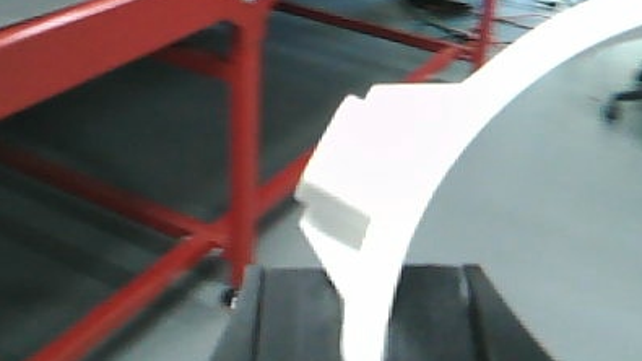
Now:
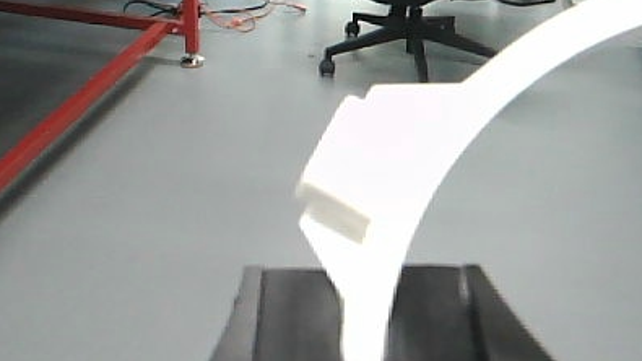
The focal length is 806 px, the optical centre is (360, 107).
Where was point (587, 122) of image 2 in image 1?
out of view
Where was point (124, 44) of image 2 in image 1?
[415, 63]
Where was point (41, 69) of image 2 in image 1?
[344, 73]
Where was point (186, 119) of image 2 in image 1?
hidden
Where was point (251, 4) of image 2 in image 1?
hidden
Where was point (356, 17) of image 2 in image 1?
out of view
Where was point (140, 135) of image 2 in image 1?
hidden
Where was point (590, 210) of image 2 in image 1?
out of view
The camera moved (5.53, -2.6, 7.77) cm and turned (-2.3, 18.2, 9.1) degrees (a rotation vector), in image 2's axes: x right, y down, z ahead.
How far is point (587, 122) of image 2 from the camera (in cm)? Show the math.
Match in image 1: out of view, so can't triangulate
Depth by eye ≈ 253.6 cm
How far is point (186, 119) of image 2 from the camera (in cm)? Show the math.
Match in image 1: hidden, so can't triangulate
Depth by eye ≈ 240.7 cm
